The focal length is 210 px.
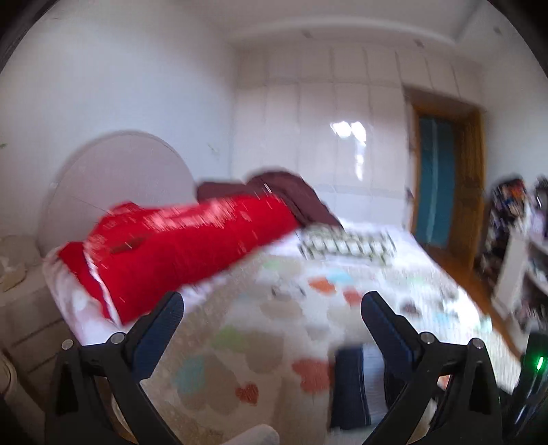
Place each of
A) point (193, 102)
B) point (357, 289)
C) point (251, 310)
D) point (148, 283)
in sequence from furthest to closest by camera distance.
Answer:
point (193, 102)
point (357, 289)
point (251, 310)
point (148, 283)

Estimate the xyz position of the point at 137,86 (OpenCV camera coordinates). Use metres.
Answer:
(-1.013, -1.082, 1.063)

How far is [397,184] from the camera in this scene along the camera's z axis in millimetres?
1980

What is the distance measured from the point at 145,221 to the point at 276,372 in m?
0.722

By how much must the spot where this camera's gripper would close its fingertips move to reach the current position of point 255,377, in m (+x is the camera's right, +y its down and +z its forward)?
(-0.030, 0.227, 0.176)

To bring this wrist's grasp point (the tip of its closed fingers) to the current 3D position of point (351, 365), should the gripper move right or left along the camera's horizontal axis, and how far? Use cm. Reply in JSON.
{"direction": "right", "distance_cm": 13.3}

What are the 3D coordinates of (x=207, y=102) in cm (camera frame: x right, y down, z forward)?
(-69.3, -135.3, 186.1)

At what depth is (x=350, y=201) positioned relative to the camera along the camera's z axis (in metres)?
2.177

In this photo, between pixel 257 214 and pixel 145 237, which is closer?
pixel 145 237

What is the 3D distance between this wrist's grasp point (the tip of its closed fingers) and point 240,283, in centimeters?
54.7

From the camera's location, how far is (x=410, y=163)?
2.317 meters

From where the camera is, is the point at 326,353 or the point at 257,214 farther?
the point at 257,214

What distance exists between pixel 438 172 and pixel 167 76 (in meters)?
3.677

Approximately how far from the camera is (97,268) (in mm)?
371

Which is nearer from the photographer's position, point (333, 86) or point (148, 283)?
point (148, 283)

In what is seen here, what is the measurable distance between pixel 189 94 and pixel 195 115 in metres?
0.229

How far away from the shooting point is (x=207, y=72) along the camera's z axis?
5.648ft

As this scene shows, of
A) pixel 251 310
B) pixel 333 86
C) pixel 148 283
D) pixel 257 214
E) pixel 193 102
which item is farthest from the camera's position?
pixel 333 86

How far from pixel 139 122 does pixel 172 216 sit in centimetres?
105.2

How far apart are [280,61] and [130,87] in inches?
73.17

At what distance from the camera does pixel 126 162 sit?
3.747 ft

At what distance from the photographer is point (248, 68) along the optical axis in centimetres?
215.3

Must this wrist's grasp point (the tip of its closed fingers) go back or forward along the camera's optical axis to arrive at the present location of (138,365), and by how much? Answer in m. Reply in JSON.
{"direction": "back", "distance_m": 0.073}

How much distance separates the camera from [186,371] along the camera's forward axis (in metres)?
0.288

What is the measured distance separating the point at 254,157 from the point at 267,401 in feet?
8.096

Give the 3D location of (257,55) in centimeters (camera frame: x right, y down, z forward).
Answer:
(-20.3, -230.8, 206.6)

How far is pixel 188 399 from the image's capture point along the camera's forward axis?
0.236 meters
